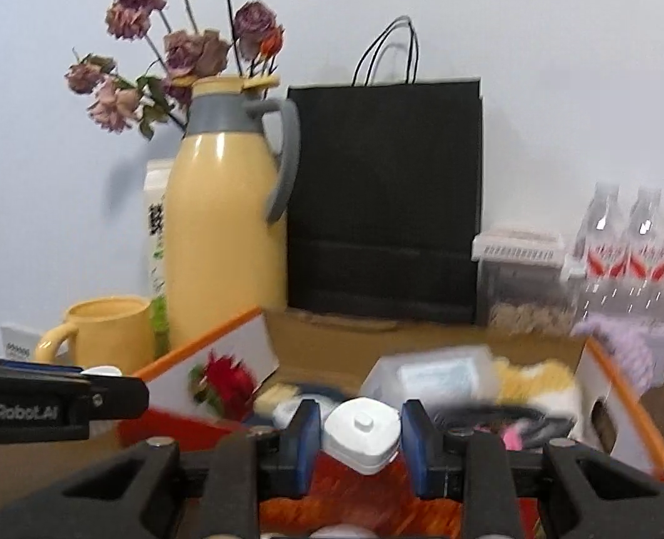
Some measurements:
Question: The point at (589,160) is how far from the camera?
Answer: 21.3 inches.

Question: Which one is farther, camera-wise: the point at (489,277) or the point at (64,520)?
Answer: The point at (489,277).

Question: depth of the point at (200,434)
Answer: 9.4 inches.

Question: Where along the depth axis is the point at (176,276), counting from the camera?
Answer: 18.7 inches.

